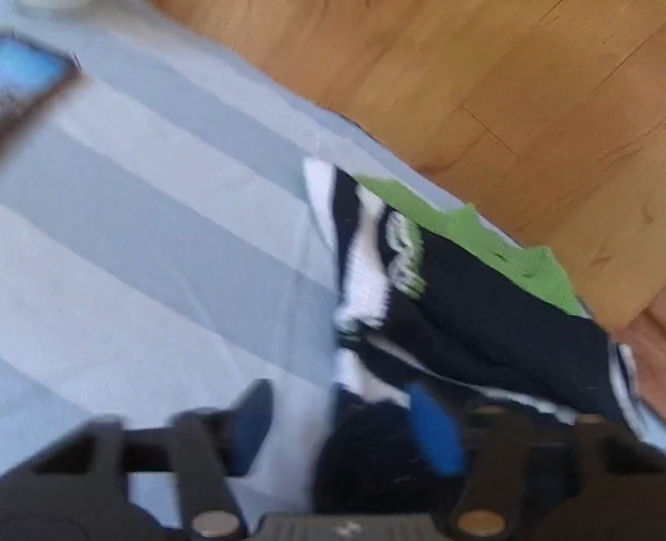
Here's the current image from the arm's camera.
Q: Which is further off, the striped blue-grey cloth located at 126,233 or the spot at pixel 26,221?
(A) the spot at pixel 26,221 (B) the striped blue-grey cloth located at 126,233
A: (B)
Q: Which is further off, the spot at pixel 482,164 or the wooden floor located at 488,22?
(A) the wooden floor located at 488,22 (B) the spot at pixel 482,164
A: (B)
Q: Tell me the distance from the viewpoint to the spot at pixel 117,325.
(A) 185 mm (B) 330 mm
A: (A)
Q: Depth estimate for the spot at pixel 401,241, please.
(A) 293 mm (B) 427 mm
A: (A)
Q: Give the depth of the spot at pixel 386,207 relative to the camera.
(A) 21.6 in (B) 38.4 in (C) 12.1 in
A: (C)
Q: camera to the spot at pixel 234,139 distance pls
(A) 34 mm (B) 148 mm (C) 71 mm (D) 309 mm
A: (D)
